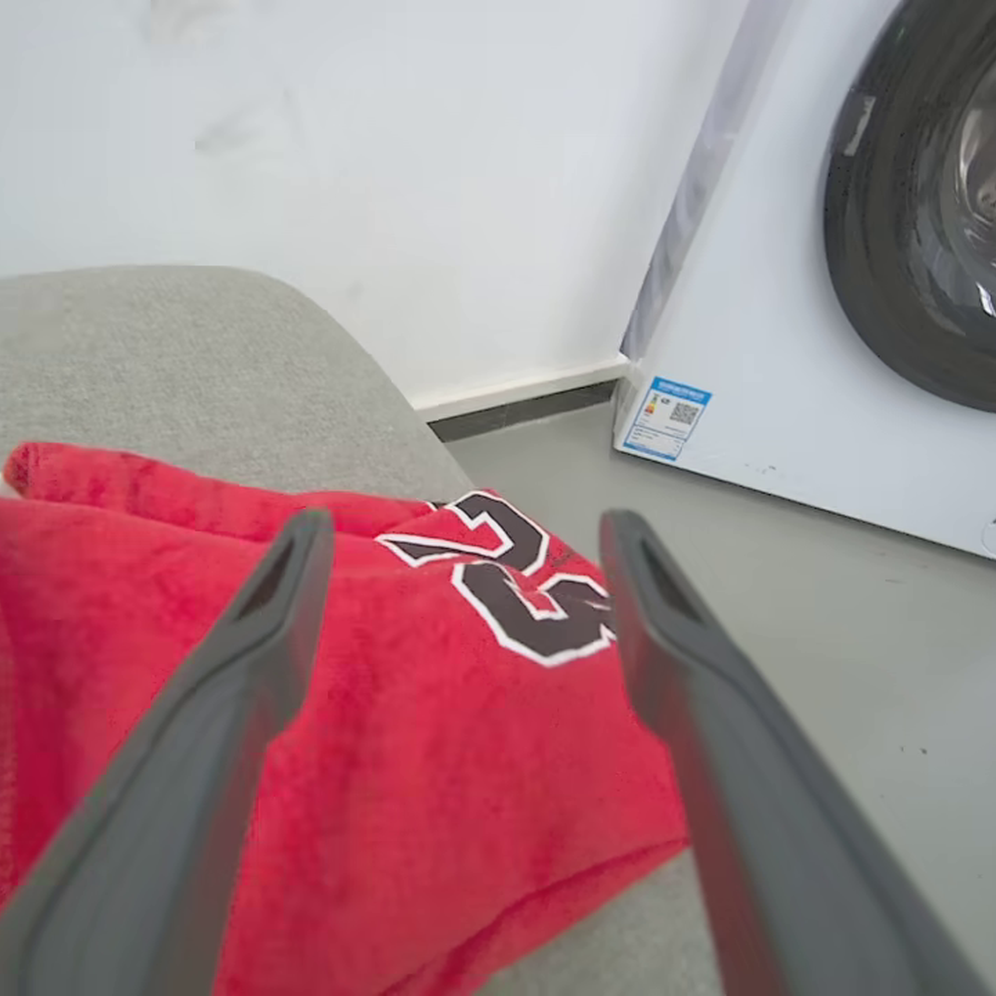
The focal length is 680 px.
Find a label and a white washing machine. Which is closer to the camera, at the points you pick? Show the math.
Label: pixel (672, 406), depth ≈ 80.3 cm
White washing machine: pixel (992, 313), depth ≈ 62.0 cm
Comparison: 62.0 < 80.3
Closer: white washing machine
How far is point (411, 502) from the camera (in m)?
0.255
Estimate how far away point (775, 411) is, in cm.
78.0
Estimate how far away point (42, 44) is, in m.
0.415
